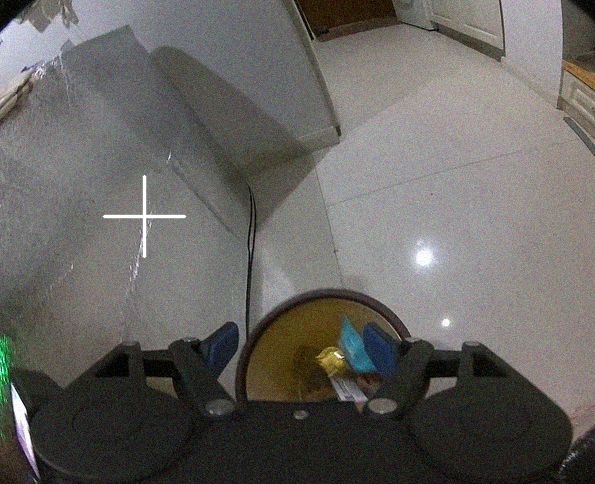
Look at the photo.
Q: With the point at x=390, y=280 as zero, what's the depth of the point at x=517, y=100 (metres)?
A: 0.148
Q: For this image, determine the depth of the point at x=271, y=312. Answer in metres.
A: 0.387
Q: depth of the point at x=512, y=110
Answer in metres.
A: 0.757
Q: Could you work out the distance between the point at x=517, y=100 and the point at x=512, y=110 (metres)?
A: 0.117
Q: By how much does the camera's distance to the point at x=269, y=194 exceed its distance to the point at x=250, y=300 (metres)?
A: 0.197
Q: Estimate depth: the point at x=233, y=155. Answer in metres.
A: 0.959
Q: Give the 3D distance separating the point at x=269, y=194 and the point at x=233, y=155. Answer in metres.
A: 0.220
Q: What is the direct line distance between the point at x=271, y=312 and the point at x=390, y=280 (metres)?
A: 0.348
